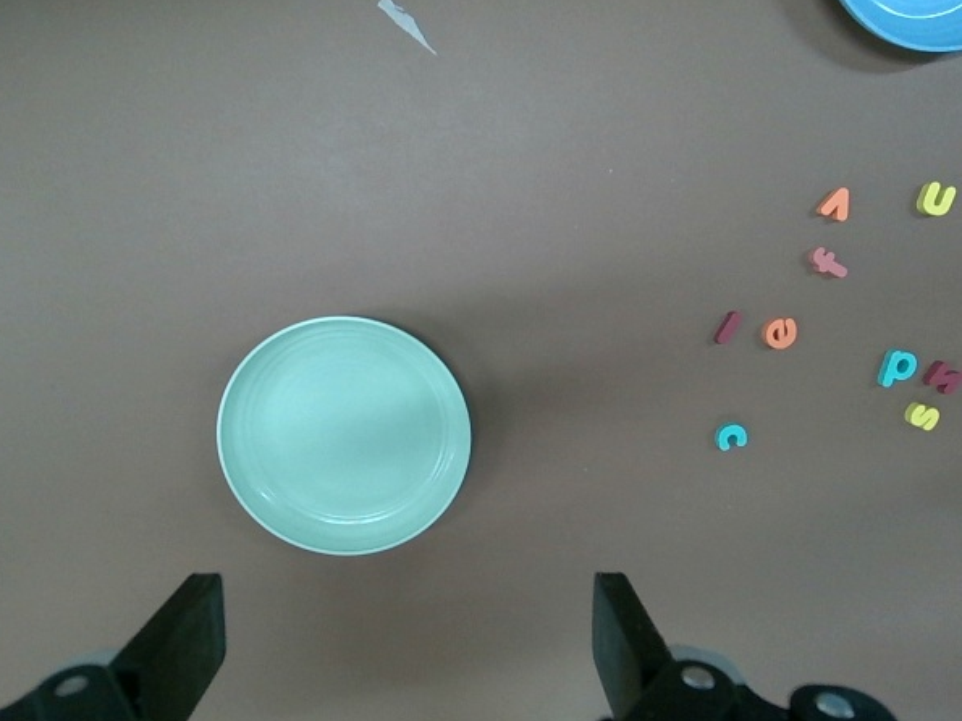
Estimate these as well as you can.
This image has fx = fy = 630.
(1) How far to go forward till I'm level with the blue plate at <341, 414>?
Solution: Approx. 342mm
(2) Do I correct left or right to get aligned with the blue plate at <341, 414>?
Solution: Left
